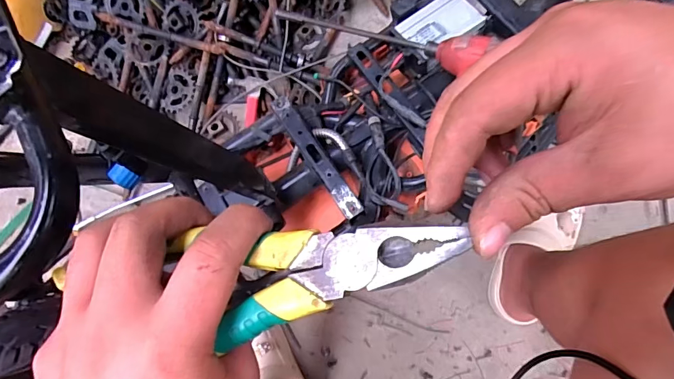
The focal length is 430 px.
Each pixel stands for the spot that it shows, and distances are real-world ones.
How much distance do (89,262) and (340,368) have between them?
26.35 inches

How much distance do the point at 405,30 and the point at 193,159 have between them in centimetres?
33.7

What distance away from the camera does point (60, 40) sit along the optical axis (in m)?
1.042

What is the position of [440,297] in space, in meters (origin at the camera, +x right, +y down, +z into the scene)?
(0.187, 0.195, 0.781)

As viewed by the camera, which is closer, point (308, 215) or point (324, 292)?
point (324, 292)

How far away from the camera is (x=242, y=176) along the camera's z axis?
460 millimetres

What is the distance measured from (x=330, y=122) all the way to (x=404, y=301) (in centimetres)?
38.5

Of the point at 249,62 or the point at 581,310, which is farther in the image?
the point at 249,62

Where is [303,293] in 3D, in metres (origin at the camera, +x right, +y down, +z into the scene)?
(-0.014, 0.044, 0.182)

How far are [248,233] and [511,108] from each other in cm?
11.4

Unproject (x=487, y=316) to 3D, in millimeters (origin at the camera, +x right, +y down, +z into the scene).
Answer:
(266, 224, 766)

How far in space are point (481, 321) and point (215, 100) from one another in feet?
2.207

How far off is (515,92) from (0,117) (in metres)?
0.233

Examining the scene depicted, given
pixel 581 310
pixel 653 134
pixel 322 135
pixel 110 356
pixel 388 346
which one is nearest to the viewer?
pixel 653 134

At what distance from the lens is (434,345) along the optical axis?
0.764 meters

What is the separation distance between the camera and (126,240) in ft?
0.582

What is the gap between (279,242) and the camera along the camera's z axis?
0.189 metres

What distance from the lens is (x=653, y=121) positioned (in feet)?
0.455

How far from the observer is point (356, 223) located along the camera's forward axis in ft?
1.779

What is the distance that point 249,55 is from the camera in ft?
2.836

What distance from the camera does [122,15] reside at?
90.3cm

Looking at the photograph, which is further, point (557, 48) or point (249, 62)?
point (249, 62)

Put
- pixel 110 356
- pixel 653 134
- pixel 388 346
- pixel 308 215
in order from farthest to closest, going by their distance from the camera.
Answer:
pixel 388 346, pixel 308 215, pixel 110 356, pixel 653 134
